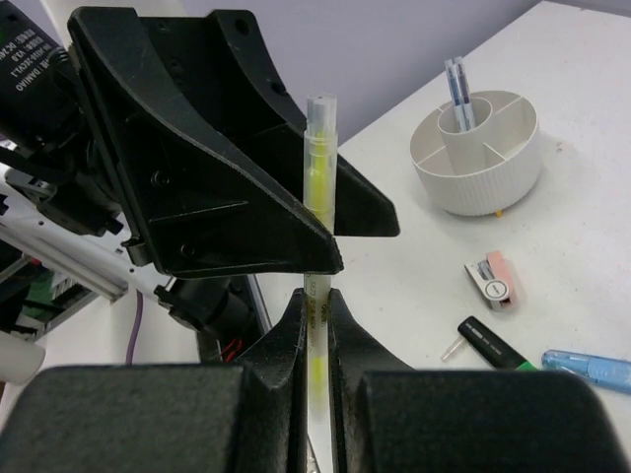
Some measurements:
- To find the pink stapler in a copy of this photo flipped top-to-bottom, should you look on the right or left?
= right
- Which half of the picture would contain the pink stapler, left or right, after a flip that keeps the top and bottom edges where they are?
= left
